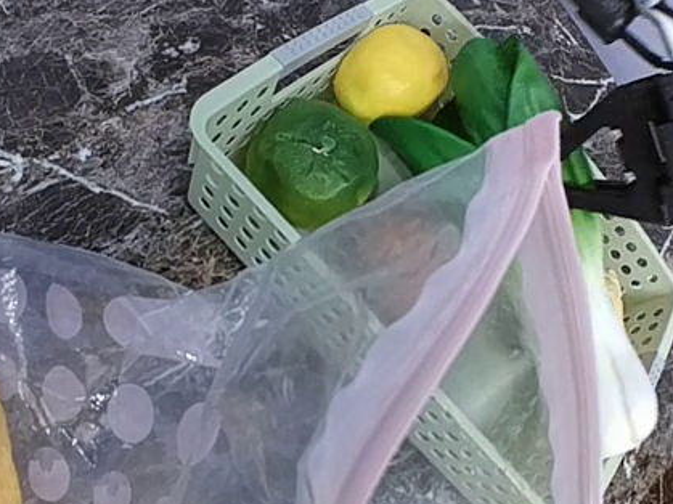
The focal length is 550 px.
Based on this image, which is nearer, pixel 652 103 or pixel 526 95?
pixel 652 103

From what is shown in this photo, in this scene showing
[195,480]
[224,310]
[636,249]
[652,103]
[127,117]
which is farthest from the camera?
[636,249]

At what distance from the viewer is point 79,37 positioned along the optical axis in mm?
320

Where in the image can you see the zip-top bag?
(124, 411)

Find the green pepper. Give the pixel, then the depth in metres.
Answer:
(310, 161), 0.293 metres

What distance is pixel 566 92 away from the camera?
50.3 cm

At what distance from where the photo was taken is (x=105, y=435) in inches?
9.56

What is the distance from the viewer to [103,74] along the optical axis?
319 mm

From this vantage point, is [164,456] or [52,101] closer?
[164,456]

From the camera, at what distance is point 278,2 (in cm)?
39.4

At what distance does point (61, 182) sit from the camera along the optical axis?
28.7 centimetres

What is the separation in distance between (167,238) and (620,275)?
310 millimetres

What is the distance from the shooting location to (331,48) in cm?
31.3

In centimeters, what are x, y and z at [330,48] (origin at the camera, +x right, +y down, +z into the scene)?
(-0.3, -11.7, 30.5)

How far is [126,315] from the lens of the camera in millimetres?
269

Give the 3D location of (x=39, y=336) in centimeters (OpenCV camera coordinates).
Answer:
(-14.9, 4.1, 24.6)

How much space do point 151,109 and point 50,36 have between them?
9.2cm

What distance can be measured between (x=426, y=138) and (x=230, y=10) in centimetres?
17.9

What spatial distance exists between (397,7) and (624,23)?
0.477 feet

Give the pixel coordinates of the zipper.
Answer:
(389, 381)
